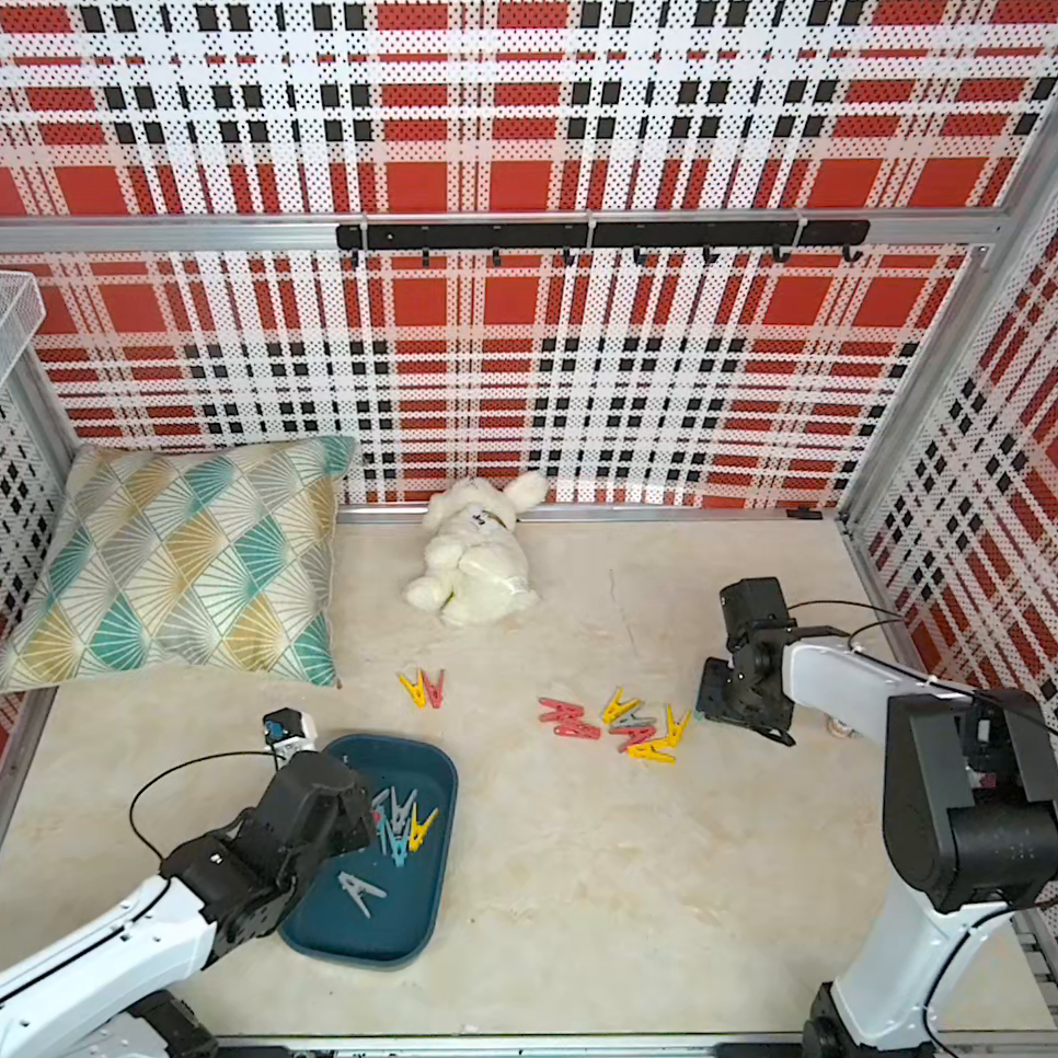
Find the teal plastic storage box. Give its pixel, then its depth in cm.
(388, 908), 86.1 cm
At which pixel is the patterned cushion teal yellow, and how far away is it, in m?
(198, 556), 0.958 m
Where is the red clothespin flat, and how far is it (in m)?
(568, 716), 1.005 m
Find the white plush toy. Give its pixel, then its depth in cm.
(474, 573), 104.6 cm
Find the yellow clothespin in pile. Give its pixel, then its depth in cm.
(642, 749), 97.1 cm
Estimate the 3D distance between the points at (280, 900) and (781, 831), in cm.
59.4
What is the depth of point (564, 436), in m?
1.207
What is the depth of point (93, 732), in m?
1.002
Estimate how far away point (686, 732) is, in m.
0.987
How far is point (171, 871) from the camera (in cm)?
58.9
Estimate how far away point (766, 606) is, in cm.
81.3
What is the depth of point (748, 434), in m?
1.194
